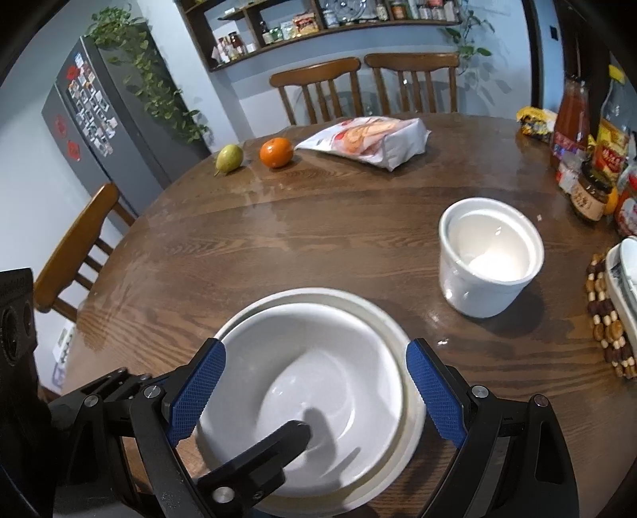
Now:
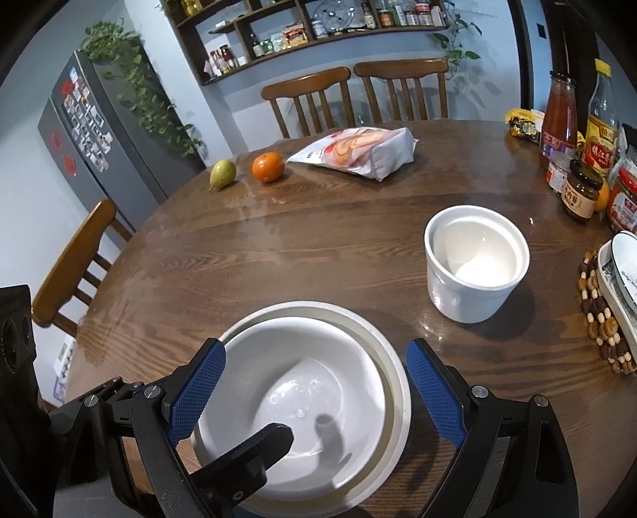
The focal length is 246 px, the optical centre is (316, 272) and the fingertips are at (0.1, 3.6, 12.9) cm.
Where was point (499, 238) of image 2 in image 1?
[512, 233]
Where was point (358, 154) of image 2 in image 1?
[370, 142]
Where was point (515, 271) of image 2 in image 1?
[528, 267]
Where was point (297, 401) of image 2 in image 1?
[303, 393]
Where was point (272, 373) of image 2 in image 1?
[278, 364]
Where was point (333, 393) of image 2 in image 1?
[341, 384]
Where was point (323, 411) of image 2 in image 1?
[330, 403]
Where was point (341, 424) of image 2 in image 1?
[349, 417]
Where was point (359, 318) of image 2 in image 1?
[372, 306]
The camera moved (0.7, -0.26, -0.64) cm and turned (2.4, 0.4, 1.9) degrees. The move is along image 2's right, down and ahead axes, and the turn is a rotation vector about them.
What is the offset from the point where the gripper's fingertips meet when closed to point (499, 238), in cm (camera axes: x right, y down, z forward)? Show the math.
Match in image 1: (512, 233)
Lens distortion: too large to triangulate
Depth ~ 15.7 cm
Right of the camera ~ 14.8 cm
Down from the camera ~ -2.8 cm
Offset = (right, down, depth) - fingertips = (14.8, -2.8, 15.7) - (0.1, 3.6, 12.9) = (14.7, -6.4, 2.8) cm
Would closing now pinch that exact spot? no
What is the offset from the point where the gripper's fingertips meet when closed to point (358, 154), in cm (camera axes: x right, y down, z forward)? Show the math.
Match in image 1: (370, 142)
Lens distortion: too large to triangulate
Depth ~ 30.3 cm
Right of the camera ~ 5.7 cm
Down from the camera ~ -16.0 cm
Offset = (right, down, depth) - fingertips = (5.7, -16.0, 30.3) - (0.1, 3.6, 12.9) = (5.6, -19.6, 17.4) cm
Would closing now pinch that exact spot? no
